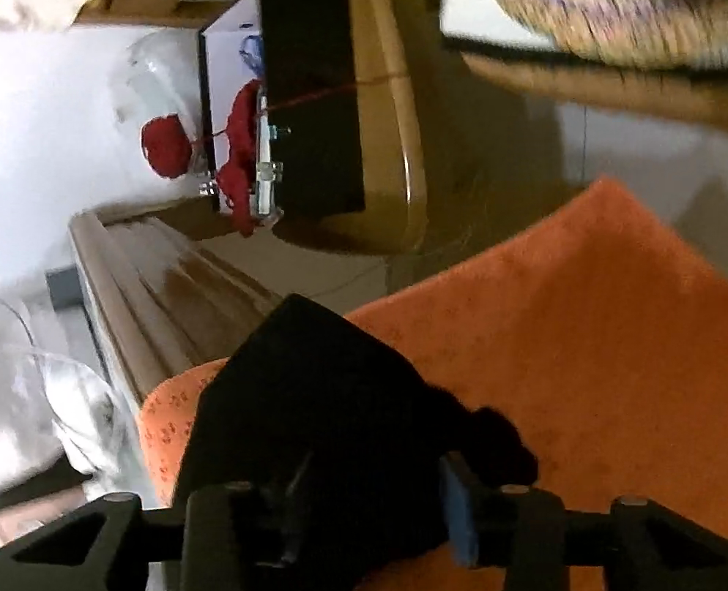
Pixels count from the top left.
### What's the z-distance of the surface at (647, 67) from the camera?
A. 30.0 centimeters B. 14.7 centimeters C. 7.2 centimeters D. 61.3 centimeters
A

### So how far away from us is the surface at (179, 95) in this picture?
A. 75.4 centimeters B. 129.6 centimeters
A

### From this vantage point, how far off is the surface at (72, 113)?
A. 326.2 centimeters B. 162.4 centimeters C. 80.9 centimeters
C

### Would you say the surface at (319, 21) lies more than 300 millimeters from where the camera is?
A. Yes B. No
A

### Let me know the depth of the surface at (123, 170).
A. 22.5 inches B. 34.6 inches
B

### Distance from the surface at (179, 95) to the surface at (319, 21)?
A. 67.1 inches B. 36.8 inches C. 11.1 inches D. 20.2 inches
C

